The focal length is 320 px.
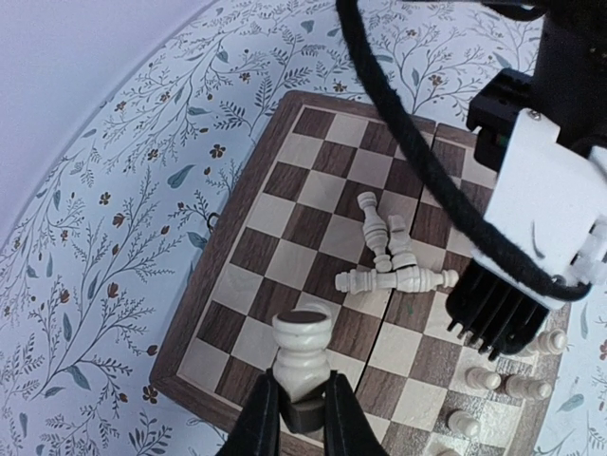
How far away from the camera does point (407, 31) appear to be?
341 millimetres

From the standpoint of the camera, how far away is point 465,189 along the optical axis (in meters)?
0.23

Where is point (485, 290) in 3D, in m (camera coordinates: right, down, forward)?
(0.059, 0.022, 0.091)

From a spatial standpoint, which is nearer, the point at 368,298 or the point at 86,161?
the point at 368,298

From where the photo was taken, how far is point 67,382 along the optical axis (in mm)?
240

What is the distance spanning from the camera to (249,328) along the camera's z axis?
0.704 feet

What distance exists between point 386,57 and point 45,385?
526mm

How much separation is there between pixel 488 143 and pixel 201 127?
11.15 inches

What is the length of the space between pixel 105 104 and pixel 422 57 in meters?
0.42

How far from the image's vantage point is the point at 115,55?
0.39m

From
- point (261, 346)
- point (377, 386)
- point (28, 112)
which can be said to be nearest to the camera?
point (377, 386)

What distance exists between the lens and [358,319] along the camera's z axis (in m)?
0.20

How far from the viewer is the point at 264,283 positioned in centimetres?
22.6

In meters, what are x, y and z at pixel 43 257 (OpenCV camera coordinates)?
(-0.309, 0.042, 0.301)

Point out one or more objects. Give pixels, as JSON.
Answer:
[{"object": "black cable", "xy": [408, 142]}]

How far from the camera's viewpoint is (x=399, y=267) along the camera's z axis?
0.20m

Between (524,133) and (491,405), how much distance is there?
0.18 metres

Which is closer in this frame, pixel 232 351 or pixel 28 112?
pixel 232 351
